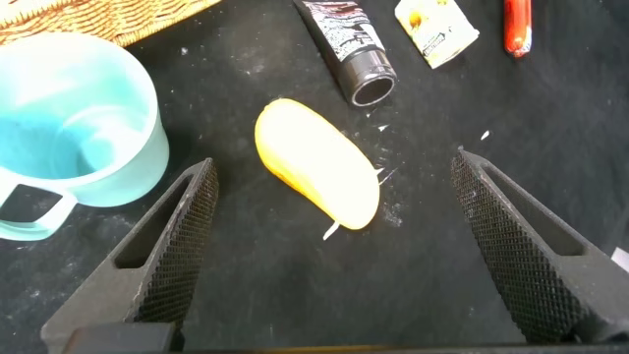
The distance from the camera to the black tube comes out to 29.4 cm.
The true length of the yellow mango, not its pixel size, is 11.4 cm.
The yellow mango is roughly 5.5 cm across.
The black tube at (x=339, y=26) lies at a distance from the yellow mango at (x=309, y=153) of about 14.0 cm.
